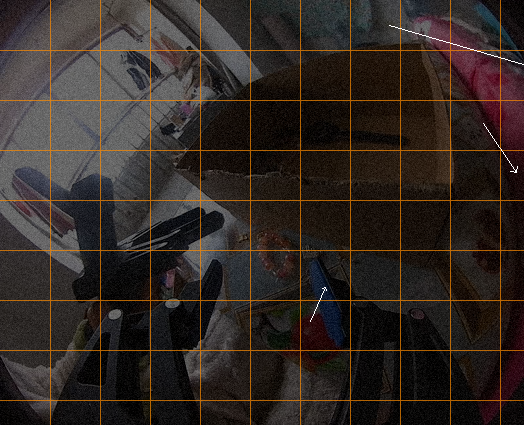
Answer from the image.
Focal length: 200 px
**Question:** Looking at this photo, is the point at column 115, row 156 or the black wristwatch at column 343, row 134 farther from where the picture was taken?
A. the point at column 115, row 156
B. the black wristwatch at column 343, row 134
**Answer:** A.

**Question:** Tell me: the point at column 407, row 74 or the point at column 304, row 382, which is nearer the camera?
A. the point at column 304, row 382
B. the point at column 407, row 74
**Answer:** A.

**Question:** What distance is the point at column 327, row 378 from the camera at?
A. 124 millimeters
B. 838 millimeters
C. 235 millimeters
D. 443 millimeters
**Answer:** A.

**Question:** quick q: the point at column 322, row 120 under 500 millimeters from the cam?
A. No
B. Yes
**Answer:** B.

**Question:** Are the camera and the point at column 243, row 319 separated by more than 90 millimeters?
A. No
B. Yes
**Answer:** B.

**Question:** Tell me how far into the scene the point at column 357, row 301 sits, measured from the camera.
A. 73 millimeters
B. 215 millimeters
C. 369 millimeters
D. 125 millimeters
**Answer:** A.

